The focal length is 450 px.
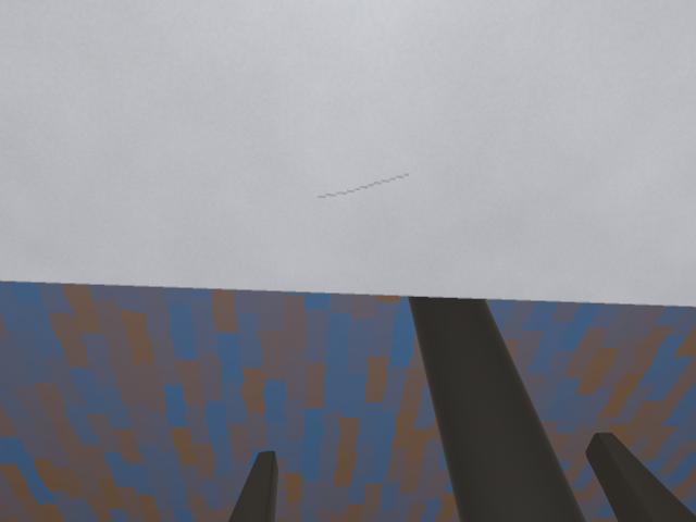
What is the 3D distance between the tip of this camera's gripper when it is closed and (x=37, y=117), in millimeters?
119

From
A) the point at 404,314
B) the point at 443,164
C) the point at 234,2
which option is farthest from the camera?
the point at 404,314

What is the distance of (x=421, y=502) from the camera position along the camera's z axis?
1671mm

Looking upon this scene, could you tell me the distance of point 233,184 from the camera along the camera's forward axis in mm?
112

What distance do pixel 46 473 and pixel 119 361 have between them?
645 mm

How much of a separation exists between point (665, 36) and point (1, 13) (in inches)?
5.46

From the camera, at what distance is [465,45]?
96mm

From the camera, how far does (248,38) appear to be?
9.4cm

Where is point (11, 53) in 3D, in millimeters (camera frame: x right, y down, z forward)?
(-71, -44, 94)

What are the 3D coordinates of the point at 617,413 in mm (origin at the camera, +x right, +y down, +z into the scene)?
(849, 482, 1409)

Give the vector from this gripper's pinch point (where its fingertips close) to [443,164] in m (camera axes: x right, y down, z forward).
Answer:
(0.004, -0.068, 0.009)

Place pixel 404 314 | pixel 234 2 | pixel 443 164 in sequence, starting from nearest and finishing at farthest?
pixel 234 2, pixel 443 164, pixel 404 314

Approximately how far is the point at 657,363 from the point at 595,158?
1.472 meters

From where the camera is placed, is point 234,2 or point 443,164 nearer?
point 234,2

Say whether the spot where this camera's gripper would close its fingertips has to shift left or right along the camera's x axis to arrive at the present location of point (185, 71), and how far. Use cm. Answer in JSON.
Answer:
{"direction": "left", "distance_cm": 5.5}

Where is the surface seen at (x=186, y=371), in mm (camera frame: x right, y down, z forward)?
(-448, 306, 1239)

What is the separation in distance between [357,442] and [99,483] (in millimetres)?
903

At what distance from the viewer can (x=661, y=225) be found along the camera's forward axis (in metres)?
0.123

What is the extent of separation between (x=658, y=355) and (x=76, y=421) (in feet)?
5.616

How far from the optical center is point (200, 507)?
64.45 inches

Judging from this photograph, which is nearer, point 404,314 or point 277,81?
point 277,81

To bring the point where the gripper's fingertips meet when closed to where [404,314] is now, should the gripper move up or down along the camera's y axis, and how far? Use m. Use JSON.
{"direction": "down", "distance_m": 0.095}

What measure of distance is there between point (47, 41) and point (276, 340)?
44.49 inches

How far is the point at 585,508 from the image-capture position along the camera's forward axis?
1.734m

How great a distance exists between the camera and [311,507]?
1.663 metres

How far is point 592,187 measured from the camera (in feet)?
0.381

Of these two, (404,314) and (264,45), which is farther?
(404,314)
